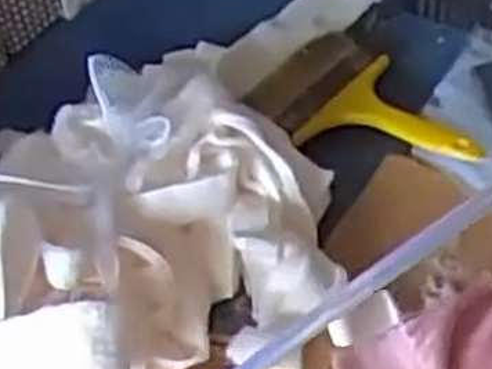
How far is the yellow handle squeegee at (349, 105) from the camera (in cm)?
89.0
